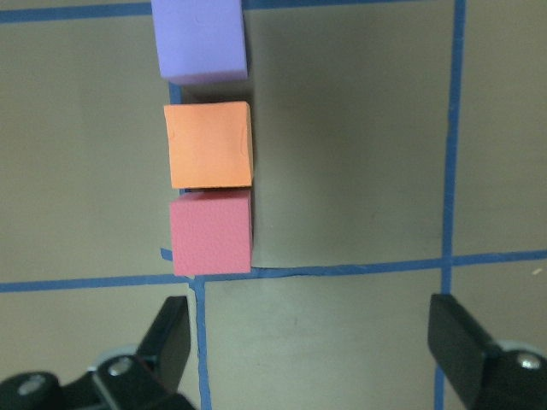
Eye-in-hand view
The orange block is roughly 6.2 centimeters across.
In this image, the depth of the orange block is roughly 29.8 centimeters.
